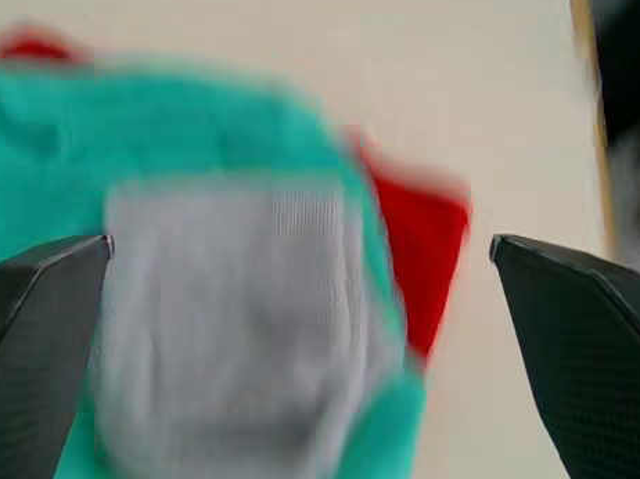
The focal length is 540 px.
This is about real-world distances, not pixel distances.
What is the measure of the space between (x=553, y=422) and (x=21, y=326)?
78 mm

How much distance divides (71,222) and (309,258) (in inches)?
3.69

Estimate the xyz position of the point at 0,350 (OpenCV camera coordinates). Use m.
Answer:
(-0.037, 0.013, 0.060)

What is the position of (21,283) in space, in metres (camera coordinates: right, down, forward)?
(-0.039, 0.006, 0.068)

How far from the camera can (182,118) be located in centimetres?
23.6

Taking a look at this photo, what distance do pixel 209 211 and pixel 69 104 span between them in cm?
7.8

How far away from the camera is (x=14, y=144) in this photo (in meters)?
0.210

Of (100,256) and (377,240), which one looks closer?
(100,256)

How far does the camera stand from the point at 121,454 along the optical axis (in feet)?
0.577

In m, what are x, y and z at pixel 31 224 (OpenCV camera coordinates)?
(-0.111, -0.005, 0.200)

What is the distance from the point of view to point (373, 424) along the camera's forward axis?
0.196 metres

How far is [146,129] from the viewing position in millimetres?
232

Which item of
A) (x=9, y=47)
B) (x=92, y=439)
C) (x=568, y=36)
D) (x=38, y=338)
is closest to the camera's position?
(x=38, y=338)

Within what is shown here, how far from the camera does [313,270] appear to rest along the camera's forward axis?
0.669 feet

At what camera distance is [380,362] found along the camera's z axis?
202 millimetres

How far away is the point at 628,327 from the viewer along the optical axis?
70 mm

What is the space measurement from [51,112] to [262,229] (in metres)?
0.102

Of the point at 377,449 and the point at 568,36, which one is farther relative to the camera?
the point at 568,36

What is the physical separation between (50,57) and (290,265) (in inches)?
6.24

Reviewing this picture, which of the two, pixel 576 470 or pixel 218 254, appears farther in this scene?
pixel 218 254

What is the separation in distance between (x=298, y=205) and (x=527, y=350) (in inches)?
5.09

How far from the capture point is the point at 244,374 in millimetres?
191

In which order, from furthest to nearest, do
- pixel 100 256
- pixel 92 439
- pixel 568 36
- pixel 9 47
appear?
pixel 568 36
pixel 9 47
pixel 92 439
pixel 100 256
